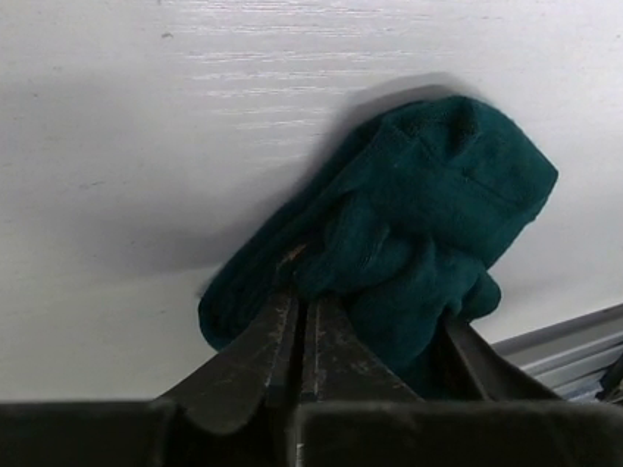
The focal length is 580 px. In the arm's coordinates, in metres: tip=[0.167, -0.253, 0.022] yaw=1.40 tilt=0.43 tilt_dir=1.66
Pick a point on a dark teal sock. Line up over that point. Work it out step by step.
Dark teal sock: pixel (422, 219)
Spot straight below the gripper: (283, 254)
Gap right in the image ≈ 0.034 m
Gap up in the image ≈ 0.013 m
Image right, in the arm's axes = (cos(yaw), sin(yaw)) = (cos(1.40), sin(1.40)) = (0.170, 0.985)
Image up, in the arm's axes = (-sin(yaw), cos(yaw)) = (-0.985, 0.170)
Move = gap right × image right + gap up × image up = 0.034 × (0.170, 0.985) + 0.013 × (-0.985, 0.170) = (-0.007, 0.036) m
Target = tip + move = (0.167, -0.253) + (-0.007, 0.036) = (0.160, -0.217) m
Distance to move = √((-0.007)² + 0.036²) = 0.037 m
Lined up already (within 0.02 m)? 0.037 ≥ 0.02, so no
